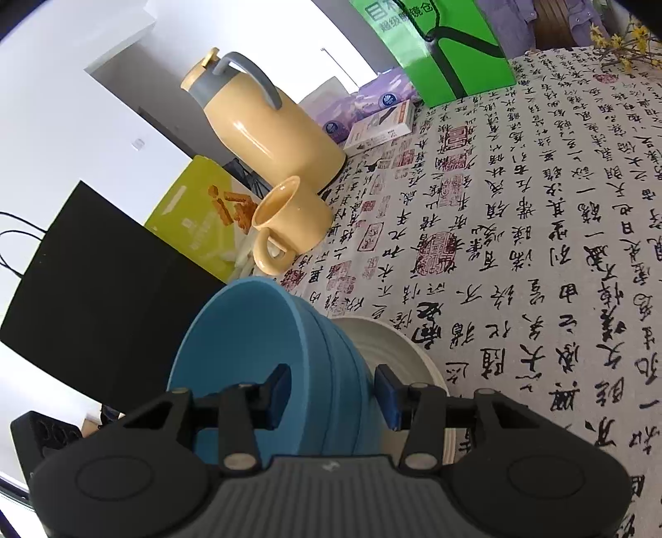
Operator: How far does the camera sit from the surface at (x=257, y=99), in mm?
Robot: Approx. 396 mm.
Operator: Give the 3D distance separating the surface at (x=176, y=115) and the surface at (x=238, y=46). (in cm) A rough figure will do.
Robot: Approx. 154 cm.
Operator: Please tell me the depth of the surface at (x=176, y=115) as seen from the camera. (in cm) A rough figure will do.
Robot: Approx. 317 cm.
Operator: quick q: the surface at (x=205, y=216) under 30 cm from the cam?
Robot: No.
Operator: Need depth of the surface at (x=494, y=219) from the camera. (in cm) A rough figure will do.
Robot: Approx. 26 cm.
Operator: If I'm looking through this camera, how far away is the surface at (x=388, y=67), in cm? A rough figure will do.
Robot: Approx. 235 cm.
